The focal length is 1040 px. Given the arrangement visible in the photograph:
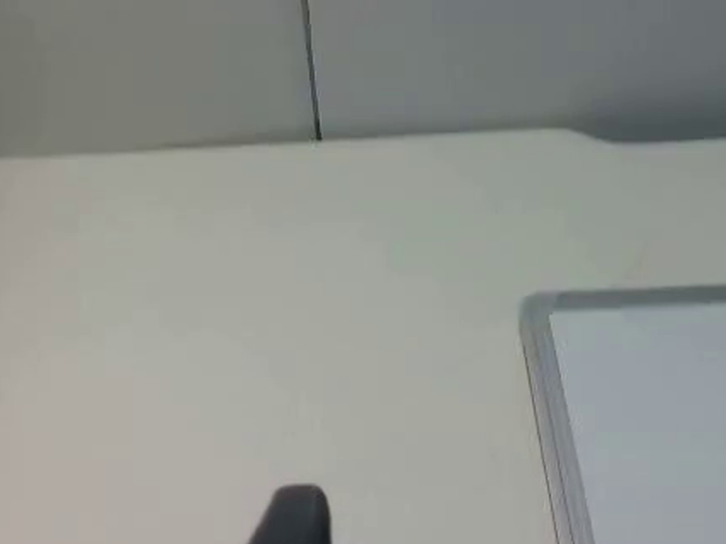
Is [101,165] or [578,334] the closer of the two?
[578,334]

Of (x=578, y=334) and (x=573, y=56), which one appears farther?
(x=573, y=56)

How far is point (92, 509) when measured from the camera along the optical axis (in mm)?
556

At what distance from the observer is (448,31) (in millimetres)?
784

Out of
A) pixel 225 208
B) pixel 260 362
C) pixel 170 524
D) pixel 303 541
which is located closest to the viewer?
pixel 303 541

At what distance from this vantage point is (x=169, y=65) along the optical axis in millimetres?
800

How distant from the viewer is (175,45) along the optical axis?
78.8cm

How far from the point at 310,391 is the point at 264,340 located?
55 millimetres

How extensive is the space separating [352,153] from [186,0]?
0.171 m

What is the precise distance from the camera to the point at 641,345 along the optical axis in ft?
2.065

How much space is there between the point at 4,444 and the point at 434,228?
31.8 centimetres

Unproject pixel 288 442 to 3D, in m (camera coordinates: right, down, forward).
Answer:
(-0.042, 0.096, 0.585)

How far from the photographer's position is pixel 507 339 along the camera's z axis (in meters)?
0.642

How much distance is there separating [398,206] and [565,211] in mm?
119

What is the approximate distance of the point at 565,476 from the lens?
1.822 feet

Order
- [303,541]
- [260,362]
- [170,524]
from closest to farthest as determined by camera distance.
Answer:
[303,541] → [170,524] → [260,362]

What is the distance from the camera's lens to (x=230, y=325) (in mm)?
666

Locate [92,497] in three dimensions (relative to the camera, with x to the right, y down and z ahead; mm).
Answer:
(-145, 121, 562)

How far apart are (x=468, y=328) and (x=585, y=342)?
2.82 inches

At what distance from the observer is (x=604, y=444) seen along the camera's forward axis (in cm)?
57.1

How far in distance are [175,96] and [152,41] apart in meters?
0.050

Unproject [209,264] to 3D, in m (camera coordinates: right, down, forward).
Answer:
(-0.105, -0.005, 0.717)

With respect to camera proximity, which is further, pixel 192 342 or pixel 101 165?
pixel 101 165
